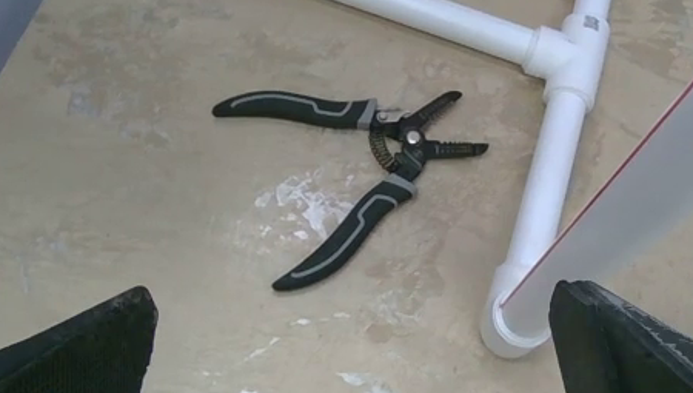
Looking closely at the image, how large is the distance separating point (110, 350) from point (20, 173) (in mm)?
332

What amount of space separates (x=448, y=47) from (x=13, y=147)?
0.949 ft

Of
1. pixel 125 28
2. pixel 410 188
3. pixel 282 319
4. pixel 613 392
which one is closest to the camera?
pixel 613 392

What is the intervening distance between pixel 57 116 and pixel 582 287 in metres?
0.376

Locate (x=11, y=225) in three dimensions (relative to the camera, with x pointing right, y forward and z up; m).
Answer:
(-0.195, 0.403, -0.017)

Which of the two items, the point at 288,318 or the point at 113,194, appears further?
the point at 113,194

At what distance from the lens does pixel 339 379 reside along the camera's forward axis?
0.373 meters

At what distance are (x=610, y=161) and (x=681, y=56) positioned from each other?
4.35 inches

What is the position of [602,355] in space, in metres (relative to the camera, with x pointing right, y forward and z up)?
(0.046, 0.115, -0.028)

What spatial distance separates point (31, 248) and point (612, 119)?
1.237 ft

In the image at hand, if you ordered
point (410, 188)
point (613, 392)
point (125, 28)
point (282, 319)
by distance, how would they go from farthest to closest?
point (125, 28) > point (410, 188) > point (282, 319) > point (613, 392)

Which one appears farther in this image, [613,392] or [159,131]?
[159,131]

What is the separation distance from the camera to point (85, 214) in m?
0.407

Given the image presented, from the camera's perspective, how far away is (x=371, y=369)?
1.230 feet

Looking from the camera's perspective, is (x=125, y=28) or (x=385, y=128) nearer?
(x=385, y=128)

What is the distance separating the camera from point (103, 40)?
0.454 m

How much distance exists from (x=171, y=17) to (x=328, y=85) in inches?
4.71

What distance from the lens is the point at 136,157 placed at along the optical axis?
0.422m

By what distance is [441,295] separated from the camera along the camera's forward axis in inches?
15.43

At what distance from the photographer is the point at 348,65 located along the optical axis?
45.2 centimetres

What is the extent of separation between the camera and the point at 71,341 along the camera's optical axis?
0.111 metres

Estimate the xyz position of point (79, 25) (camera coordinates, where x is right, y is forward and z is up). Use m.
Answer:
(-0.179, 0.458, 0.115)

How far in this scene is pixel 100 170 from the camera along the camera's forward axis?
1.370ft
